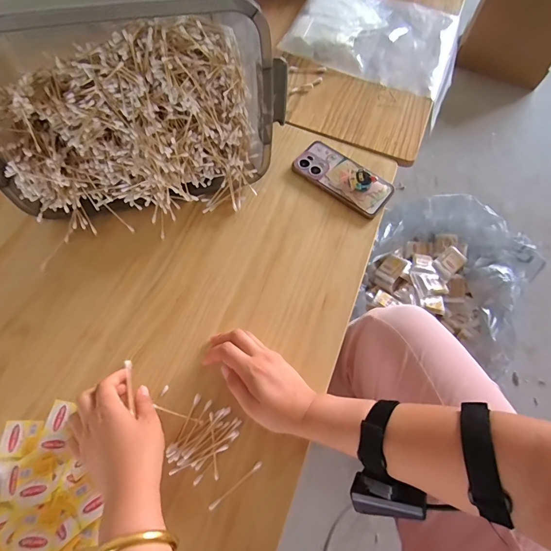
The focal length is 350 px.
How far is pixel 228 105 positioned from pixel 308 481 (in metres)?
0.831

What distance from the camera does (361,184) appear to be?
0.555m

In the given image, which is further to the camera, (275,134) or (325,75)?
(325,75)

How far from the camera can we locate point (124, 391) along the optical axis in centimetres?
42.4

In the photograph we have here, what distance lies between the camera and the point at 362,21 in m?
0.745

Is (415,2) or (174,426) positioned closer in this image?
(174,426)

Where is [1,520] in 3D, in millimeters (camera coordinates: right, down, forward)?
(-292, 260, 369)

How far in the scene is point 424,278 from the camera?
2.953 ft

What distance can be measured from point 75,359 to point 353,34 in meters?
0.790

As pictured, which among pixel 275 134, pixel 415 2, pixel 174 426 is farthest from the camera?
pixel 415 2

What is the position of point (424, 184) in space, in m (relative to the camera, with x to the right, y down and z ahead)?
(0.546, -0.334, 1.269)

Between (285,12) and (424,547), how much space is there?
97.7cm

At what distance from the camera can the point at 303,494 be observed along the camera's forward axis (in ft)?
2.737

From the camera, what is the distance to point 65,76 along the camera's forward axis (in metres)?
0.451

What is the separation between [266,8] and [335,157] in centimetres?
46.1

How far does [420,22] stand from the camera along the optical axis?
0.768 m

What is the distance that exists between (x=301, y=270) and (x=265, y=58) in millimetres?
277

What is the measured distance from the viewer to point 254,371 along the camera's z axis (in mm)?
384

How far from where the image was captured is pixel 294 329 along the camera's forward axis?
473mm

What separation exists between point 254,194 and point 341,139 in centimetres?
20.1

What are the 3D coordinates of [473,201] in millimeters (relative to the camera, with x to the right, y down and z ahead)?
(552, -206, 963)

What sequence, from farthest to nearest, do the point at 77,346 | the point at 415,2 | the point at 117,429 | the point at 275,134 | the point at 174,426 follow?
1. the point at 415,2
2. the point at 275,134
3. the point at 77,346
4. the point at 174,426
5. the point at 117,429
